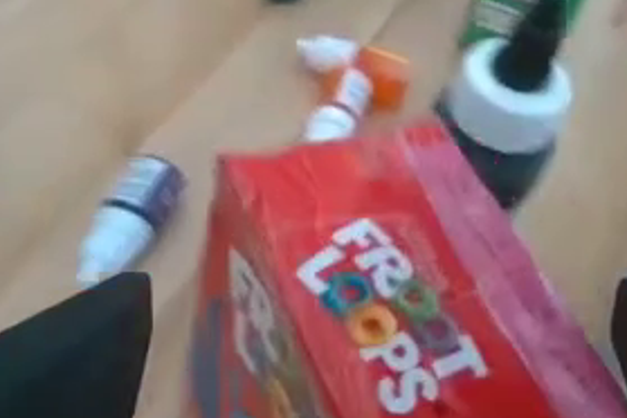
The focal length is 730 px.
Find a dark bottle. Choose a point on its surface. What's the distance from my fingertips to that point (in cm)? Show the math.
Where the fingertips would meet: pixel (397, 301), depth ≈ 10.9 cm
Dark bottle: pixel (504, 104), depth ≈ 17.4 cm
Forward = object depth − fingertip depth = 17.4 − 10.9 = 6.5 cm
Right of the fingertips ≈ 3.2 cm
Down from the fingertips ≈ -3.6 cm
Straight-line distance = √(forward² + right² + down²) = √(6.5² + 3.2² + (-3.6)²) = 8.1 cm
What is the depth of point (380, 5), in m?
0.345
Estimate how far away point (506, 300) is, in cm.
10.6
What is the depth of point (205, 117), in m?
0.284
